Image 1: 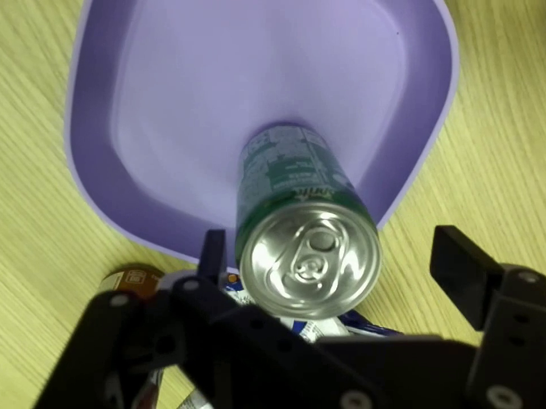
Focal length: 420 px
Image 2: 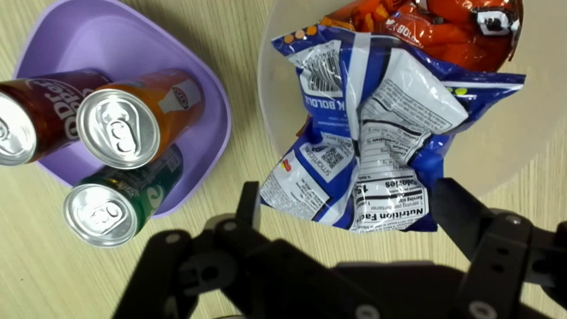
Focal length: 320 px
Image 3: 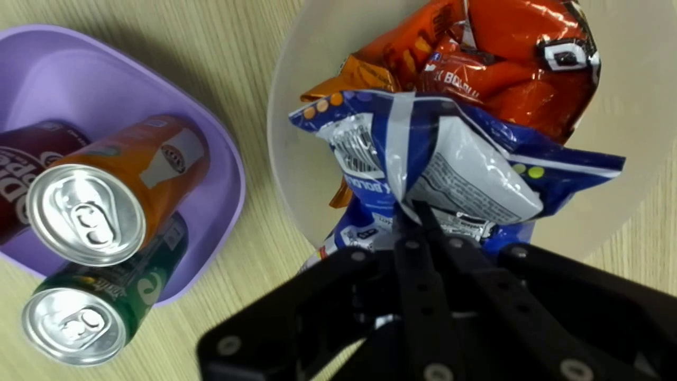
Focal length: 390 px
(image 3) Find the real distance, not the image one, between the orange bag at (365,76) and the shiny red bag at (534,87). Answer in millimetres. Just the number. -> 76
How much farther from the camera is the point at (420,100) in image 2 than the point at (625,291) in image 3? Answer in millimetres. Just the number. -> 68
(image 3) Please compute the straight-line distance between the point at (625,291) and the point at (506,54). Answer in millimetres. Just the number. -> 116
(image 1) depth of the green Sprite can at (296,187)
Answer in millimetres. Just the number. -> 159
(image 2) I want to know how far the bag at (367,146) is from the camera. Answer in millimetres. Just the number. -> 196
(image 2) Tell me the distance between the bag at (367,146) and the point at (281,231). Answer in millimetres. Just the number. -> 194
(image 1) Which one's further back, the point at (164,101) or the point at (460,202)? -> point at (460,202)
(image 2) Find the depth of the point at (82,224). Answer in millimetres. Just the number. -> 239
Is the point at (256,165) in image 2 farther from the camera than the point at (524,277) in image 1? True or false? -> true
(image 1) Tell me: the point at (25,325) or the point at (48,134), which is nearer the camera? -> point at (48,134)
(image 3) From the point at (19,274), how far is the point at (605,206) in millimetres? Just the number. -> 438
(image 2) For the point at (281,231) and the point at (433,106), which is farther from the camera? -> point at (281,231)
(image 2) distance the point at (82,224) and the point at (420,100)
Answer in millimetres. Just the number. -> 245
